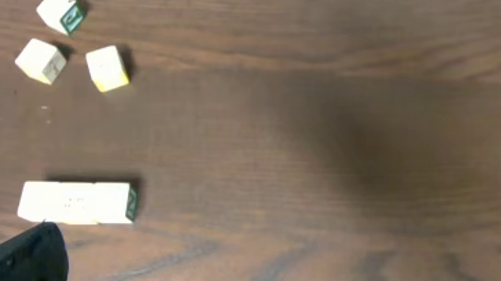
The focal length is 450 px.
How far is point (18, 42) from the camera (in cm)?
48.7
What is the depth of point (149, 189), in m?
0.422
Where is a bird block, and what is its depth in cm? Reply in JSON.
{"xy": [40, 59], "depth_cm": 44.5}
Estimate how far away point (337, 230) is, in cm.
41.2
